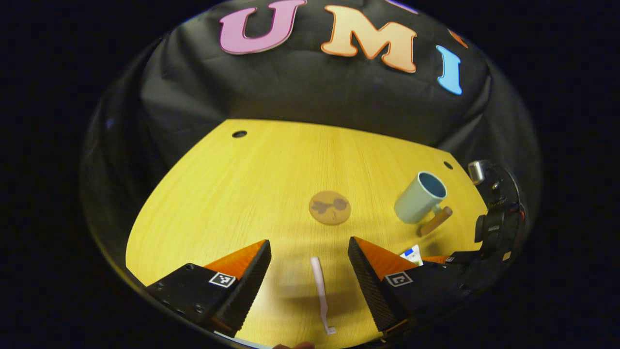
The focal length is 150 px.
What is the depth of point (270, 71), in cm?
38.5
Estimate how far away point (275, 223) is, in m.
0.260
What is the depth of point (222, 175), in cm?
33.6
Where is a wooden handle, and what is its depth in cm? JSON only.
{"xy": [429, 227], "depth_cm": 22.2}
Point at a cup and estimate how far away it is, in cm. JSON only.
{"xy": [425, 193], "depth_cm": 21.7}
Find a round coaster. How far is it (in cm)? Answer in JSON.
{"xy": [330, 206], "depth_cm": 29.7}
